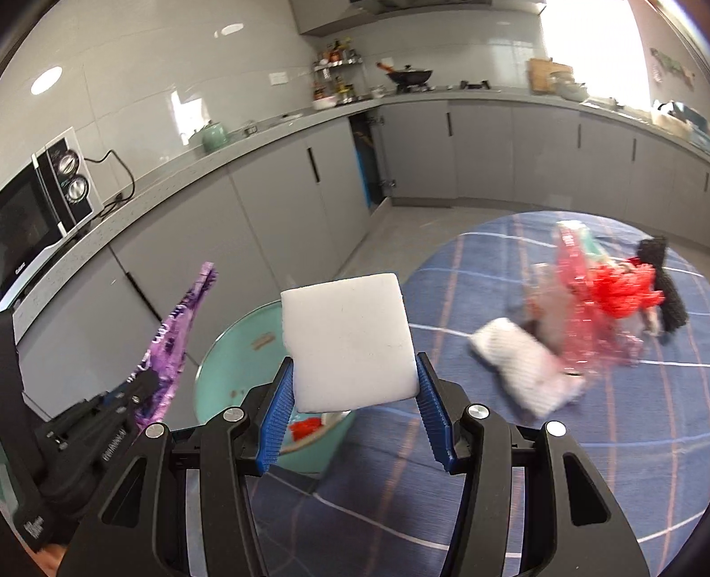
Q: How much distance separates the camera from the pink bag at pixel (580, 302)? Not visible? Then just say "not visible".
A: 157 millimetres
Q: From where this photo was taken, how far away is the blue checked cloth at pixel (573, 420)? Not visible? Then just say "not visible".
A: 153 millimetres
Q: Point to the white foam block. Not visible? Then just say "not visible".
A: (349, 341)
Q: Tell me the distance from the viewpoint to the point at (477, 214).
A: 1602 millimetres
